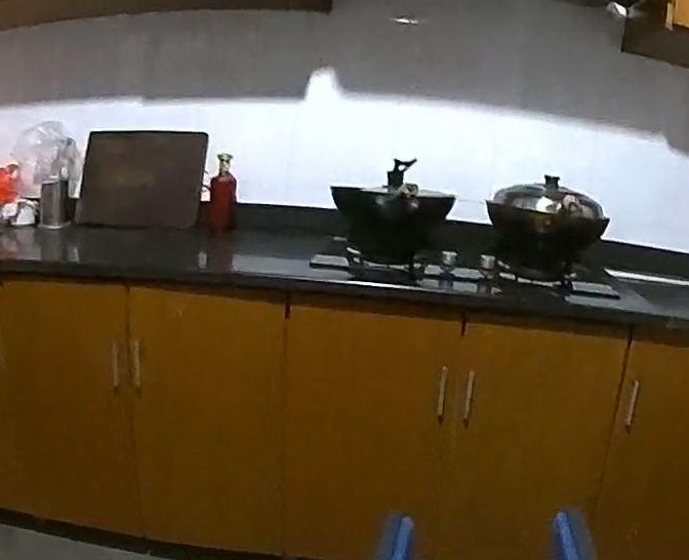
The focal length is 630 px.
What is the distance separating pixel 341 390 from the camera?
1.372 m

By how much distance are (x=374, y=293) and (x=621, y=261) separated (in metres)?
0.907

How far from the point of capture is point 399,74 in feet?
5.921

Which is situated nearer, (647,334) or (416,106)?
(647,334)

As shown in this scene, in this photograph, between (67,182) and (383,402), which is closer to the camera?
(383,402)

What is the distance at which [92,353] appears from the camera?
1.419 metres

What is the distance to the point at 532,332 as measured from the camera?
1.308 meters

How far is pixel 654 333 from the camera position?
1276 millimetres

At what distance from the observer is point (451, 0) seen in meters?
1.757

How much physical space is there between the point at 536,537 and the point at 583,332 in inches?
20.89

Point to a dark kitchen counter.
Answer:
[282, 250]

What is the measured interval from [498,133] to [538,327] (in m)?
0.730

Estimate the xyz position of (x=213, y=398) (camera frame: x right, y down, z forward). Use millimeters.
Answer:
(-304, 259, 1405)

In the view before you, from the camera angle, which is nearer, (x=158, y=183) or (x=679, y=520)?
(x=679, y=520)

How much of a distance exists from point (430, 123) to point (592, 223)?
23.49 inches

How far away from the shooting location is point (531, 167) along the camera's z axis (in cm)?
180.0

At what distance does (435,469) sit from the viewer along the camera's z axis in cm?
138.1

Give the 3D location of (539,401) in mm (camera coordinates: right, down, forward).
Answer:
(431, 267, 1329)
